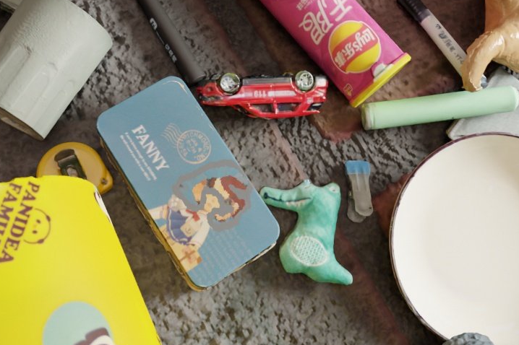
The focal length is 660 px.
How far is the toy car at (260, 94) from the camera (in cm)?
60.4
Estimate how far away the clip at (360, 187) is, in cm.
61.2
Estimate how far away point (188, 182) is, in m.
0.535
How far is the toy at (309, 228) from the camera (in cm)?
58.7
